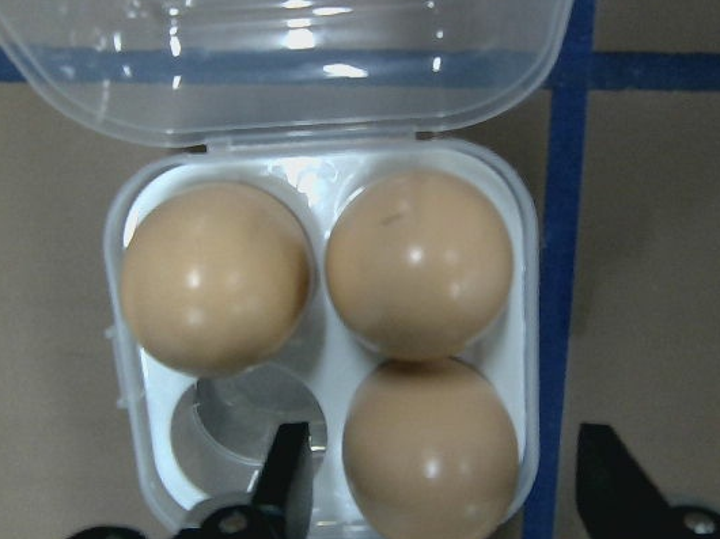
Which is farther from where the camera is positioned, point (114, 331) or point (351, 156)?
point (114, 331)

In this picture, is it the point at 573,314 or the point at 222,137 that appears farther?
the point at 573,314

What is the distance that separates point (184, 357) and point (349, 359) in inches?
1.68

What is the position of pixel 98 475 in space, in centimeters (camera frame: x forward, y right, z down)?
(20.3, -8.2, 6.5)

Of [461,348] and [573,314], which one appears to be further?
[573,314]

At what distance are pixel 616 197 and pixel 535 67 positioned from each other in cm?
4.3

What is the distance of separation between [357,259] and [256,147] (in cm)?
3.9

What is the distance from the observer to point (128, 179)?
18.0 centimetres

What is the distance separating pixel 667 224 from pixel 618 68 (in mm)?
47

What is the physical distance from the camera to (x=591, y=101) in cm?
17.0

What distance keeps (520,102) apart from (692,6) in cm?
5.1

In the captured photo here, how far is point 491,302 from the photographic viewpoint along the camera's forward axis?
0.413 ft

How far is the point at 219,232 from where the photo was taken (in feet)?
0.42

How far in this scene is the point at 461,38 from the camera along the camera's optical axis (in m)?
0.17

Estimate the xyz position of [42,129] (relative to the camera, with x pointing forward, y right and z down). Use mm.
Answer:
(179, -89, -39)

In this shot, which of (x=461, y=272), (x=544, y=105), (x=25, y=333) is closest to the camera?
(x=461, y=272)

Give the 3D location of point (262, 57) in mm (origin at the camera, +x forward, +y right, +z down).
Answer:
(170, -26, -57)

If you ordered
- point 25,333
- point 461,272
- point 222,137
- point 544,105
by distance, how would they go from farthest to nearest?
point 25,333, point 544,105, point 222,137, point 461,272

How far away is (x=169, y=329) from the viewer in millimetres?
126

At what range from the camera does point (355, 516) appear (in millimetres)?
165

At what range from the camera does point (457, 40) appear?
16.7 cm

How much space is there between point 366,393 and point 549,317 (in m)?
0.07

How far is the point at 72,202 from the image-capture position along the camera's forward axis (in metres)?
0.18
